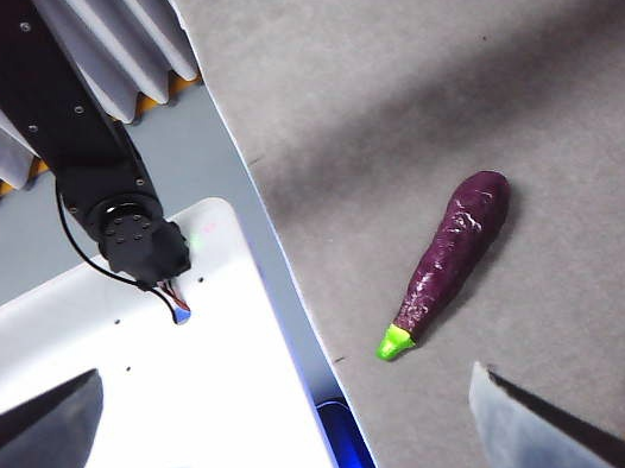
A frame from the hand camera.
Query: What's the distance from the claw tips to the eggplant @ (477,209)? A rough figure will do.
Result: 31 cm.
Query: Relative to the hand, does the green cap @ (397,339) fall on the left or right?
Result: Right.
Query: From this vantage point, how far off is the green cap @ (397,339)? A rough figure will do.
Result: 41 cm.
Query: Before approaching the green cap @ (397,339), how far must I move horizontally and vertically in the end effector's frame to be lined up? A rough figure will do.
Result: Right 8 cm, then down 12 cm.
